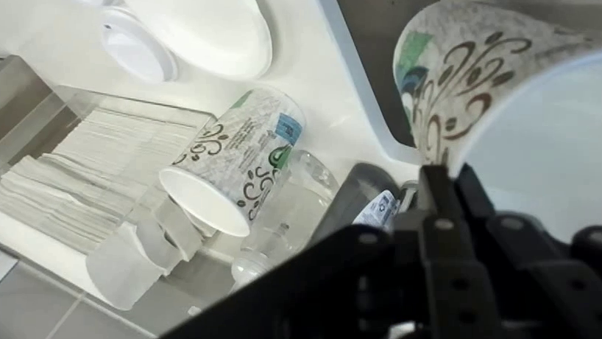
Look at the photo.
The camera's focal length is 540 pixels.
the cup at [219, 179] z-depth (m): 0.413
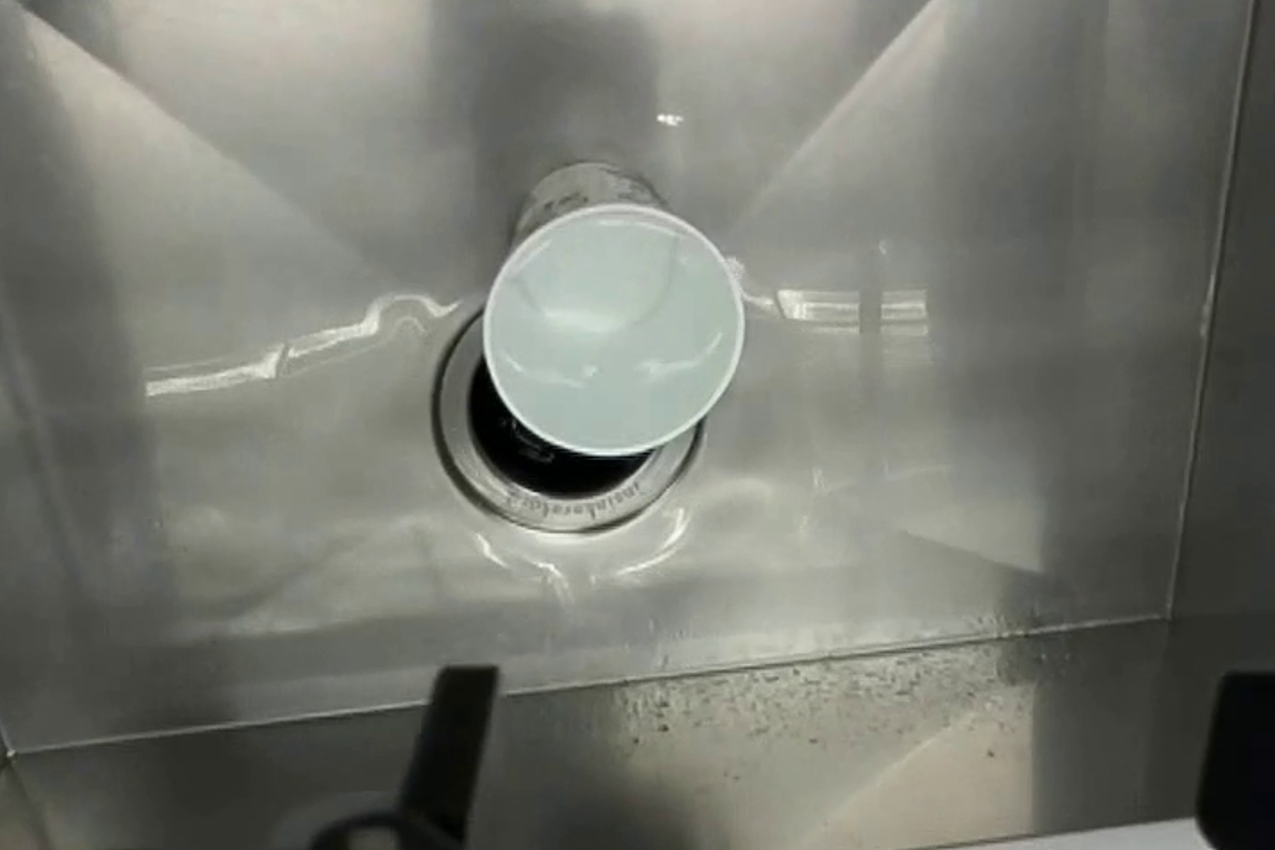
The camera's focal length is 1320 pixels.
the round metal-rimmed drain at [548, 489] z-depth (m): 0.586
